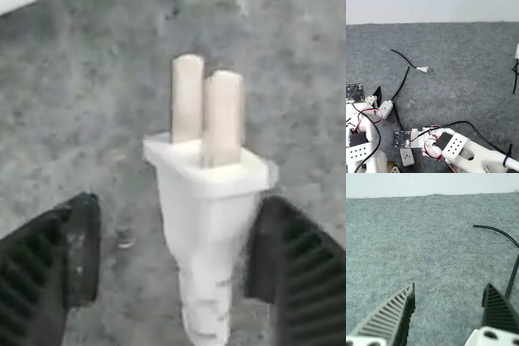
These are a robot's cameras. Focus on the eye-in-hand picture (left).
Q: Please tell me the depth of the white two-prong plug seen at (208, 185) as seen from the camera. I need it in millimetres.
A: Around 115 millimetres.
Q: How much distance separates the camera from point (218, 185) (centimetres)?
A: Around 11.6 centimetres.
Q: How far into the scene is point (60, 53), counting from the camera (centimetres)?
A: Looks like 11.8 centimetres.
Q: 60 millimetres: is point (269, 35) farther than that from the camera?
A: Yes
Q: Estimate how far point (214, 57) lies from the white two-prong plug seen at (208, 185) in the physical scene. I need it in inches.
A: Estimated: 1.0 inches.
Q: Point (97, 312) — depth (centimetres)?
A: It's roughly 13.3 centimetres from the lens.
